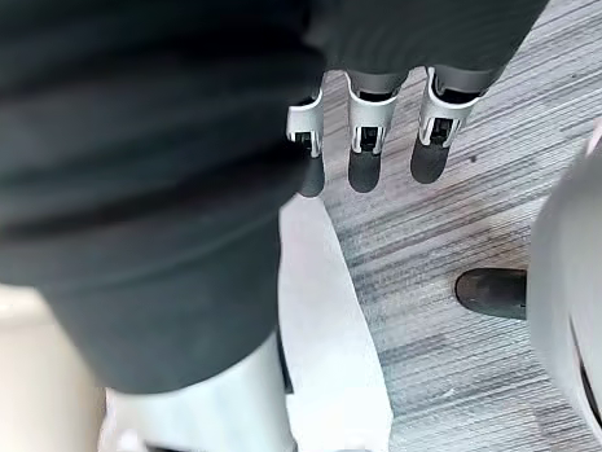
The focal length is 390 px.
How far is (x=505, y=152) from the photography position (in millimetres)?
545

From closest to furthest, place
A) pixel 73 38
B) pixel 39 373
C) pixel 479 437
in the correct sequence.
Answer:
1. pixel 73 38
2. pixel 39 373
3. pixel 479 437

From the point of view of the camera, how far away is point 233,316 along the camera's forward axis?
61 millimetres

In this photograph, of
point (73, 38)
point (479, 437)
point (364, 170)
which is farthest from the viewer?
point (479, 437)

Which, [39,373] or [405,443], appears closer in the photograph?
[39,373]

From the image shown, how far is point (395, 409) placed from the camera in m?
0.551

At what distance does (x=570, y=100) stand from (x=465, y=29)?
586 millimetres

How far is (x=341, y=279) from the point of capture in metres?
0.556

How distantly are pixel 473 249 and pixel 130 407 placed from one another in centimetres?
55.1

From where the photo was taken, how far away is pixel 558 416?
18.89 inches

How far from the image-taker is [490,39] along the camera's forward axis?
0.262 feet

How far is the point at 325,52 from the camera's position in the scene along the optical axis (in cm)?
6.9

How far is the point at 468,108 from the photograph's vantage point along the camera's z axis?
132 millimetres

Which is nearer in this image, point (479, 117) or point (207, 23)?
point (207, 23)

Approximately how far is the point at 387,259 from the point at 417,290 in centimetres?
6.3

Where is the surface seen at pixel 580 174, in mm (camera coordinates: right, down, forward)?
(118, -22, 155)

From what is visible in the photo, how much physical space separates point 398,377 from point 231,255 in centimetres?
56.1

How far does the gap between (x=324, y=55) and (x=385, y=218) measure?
1.797 ft

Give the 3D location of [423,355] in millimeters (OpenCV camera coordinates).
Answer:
(175, 184, 548)

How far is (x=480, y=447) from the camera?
50.6 centimetres

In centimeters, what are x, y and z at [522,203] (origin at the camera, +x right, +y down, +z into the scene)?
(31.1, -3.1, 52.5)

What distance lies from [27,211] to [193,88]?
25 millimetres

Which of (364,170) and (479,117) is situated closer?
(364,170)
